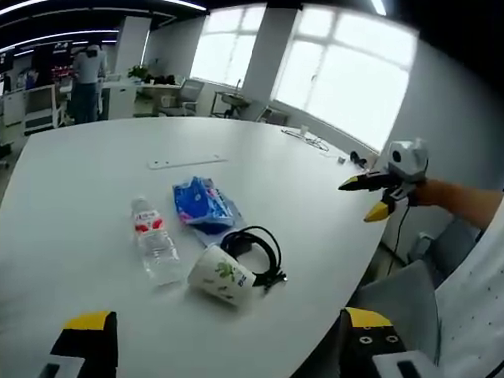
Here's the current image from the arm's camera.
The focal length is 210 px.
### If the gripper ignored the item closer to the image's bottom edge, which of the white paper cup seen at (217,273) or the blue plastic package would it pick?
the blue plastic package

### Suppose the image is rotated 180 degrees. Which of the white paper cup or the blue plastic package would end up nearer the top edge?
the white paper cup

